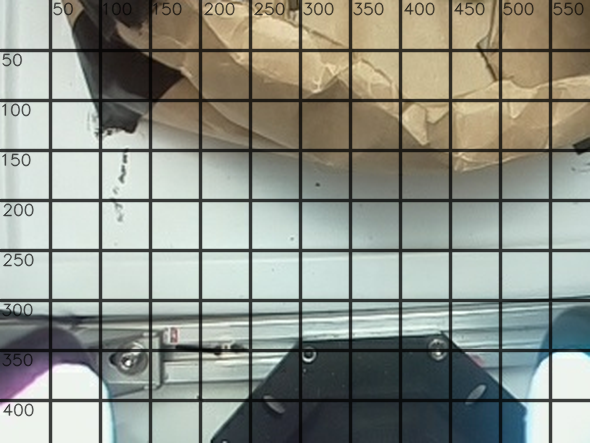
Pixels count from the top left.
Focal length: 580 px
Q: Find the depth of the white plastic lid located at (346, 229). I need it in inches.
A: 11.2 inches
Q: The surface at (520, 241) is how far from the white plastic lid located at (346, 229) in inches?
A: 3.4 inches
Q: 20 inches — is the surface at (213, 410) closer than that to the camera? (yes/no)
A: yes
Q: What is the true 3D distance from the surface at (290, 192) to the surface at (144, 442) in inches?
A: 5.7 inches
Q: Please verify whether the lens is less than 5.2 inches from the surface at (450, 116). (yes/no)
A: no
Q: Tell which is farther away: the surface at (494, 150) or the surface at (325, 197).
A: the surface at (325, 197)
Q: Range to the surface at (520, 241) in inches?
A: 11.1 inches
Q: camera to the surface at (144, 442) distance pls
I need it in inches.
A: 11.7 inches
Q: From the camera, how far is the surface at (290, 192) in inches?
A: 11.2 inches
